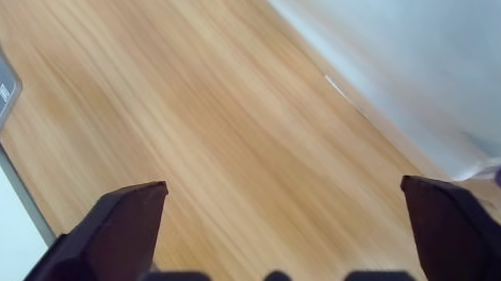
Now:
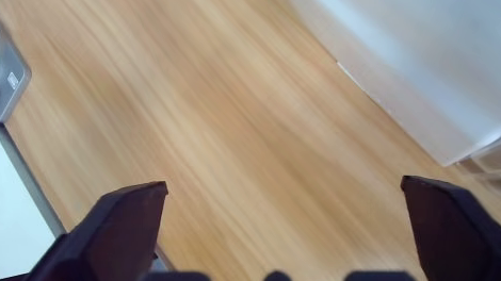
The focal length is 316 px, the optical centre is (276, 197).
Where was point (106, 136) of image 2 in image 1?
[96, 148]
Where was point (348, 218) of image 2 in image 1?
[337, 231]
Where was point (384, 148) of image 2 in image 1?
[371, 161]
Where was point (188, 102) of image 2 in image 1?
[176, 114]
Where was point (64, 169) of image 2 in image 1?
[56, 181]
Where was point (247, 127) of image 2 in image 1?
[236, 139]
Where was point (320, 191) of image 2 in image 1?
[309, 203]
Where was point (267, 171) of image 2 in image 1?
[256, 184]
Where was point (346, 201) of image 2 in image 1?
[335, 214]
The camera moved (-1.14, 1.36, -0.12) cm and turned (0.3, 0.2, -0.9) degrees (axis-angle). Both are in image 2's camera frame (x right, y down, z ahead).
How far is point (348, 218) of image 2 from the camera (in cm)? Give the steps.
In image 1: (337, 231)
Lens distortion: small
Without the rotation = (337, 231) rotated by (-0.3, -0.2, 0.9) degrees = (335, 234)
Shift in y = 234 - 218 = 16 px
Pixels from centre = 234 - 197 = 37 px
Depth = (focal length × move down - pixels from centre × move ahead) / shift = (316 × 1.36 - 37 × (-0.12)) / 16 = (429.76 - (-4.44)) / 16 = 434.2 / 16 = 27.1 cm
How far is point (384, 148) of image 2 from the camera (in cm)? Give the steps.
In image 1: (371, 161)
Lens distortion: small
Without the rotation = (371, 161) rotated by (-0.3, -0.2, 0.9) degrees = (370, 164)
Shift in y = 164 - 148 = 16 px
Pixels from centre = 164 - 197 = -33 px
Depth = (focal length × move down - pixels from centre × move ahead) / shift = (316 × 1.36 - (-33) × (-0.12)) / 16 = (429.76 - 3.96) / 16 = 425.8 / 16 = 26.6 cm
